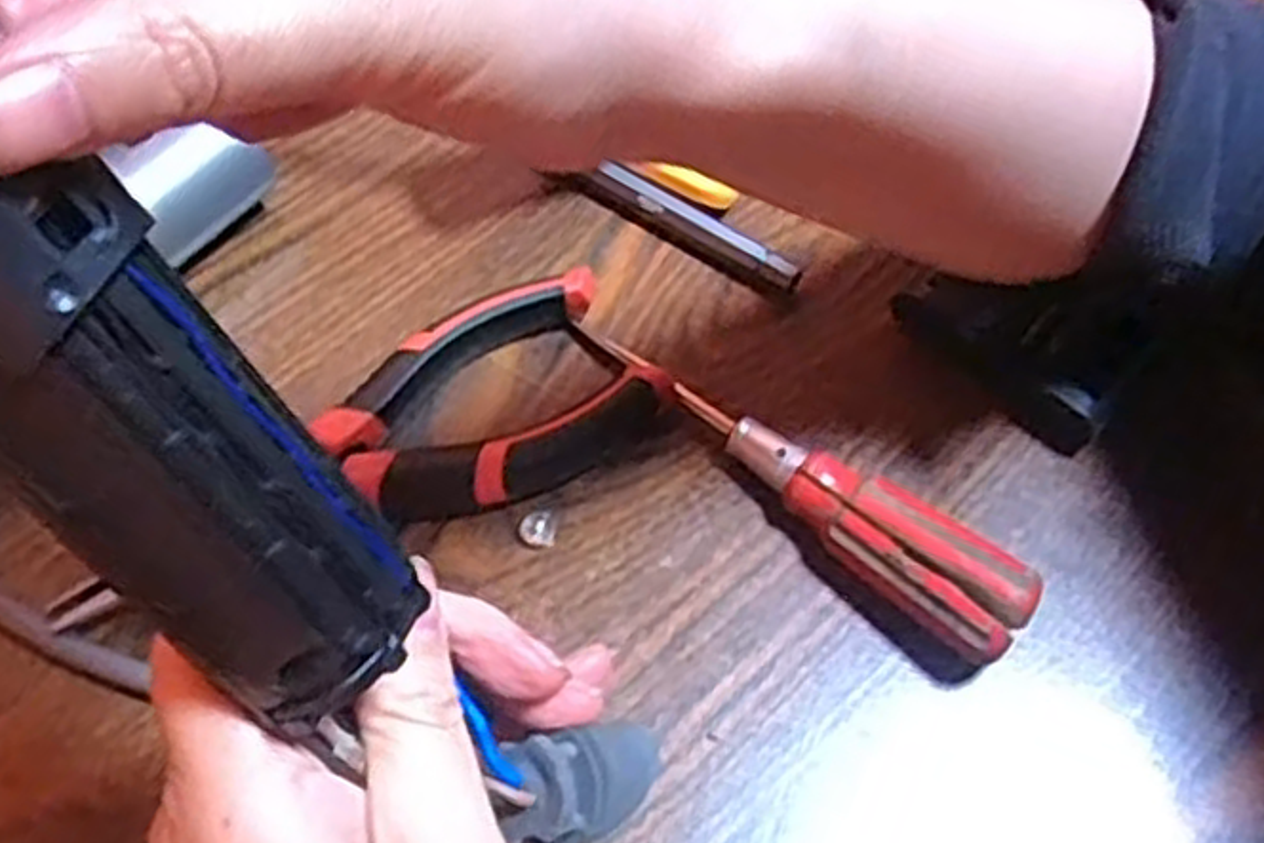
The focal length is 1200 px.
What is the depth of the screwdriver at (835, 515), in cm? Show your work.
Edge pixels: (570, 322), (1010, 649)
Physical size parallel to the image plane: about 14.3 cm
Apparent size = sqrt((1010 - 570)^2 + (649 - 322)^2) = 548 px
Depth = focal length * physical size / apparent size = 1200 * 14.3 / 548 = 31.3 cm
